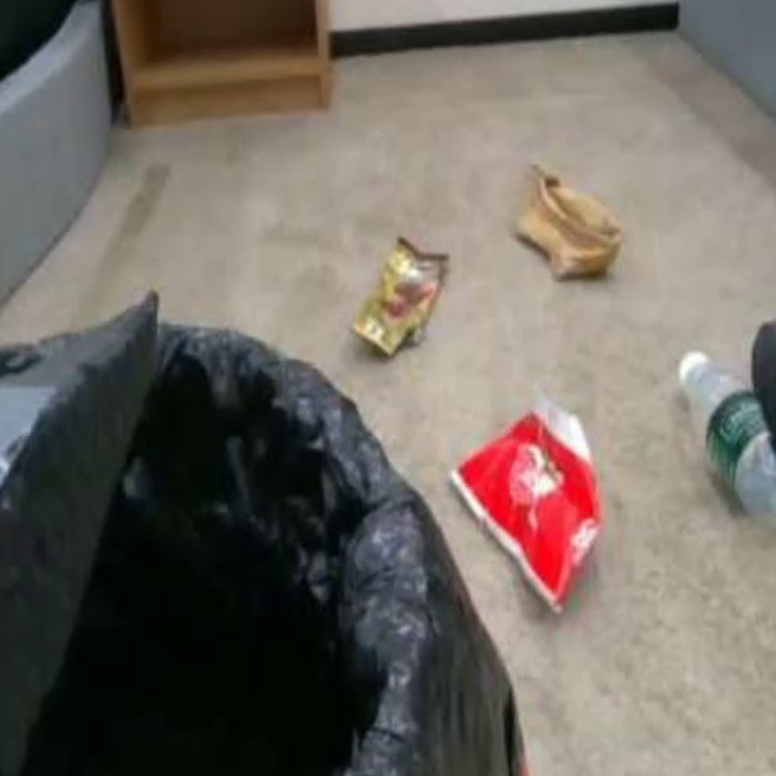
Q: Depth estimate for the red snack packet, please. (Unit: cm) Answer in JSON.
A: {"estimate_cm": 65.0}
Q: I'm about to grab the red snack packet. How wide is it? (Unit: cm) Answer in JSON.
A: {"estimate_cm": 9.3}
